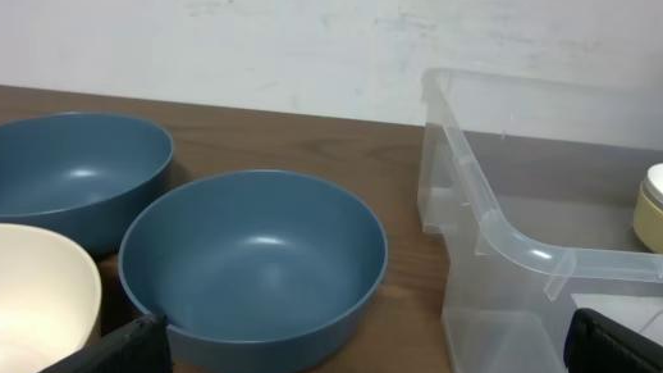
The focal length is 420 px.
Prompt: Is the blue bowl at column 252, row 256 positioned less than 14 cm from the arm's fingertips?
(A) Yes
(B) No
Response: B

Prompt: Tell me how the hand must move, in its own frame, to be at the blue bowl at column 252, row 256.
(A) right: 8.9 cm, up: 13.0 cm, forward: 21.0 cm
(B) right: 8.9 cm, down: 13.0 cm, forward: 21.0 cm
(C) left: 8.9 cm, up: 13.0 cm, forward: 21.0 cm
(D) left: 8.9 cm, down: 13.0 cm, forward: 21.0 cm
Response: D

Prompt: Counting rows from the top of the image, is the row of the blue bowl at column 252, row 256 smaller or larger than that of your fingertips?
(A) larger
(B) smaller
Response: B

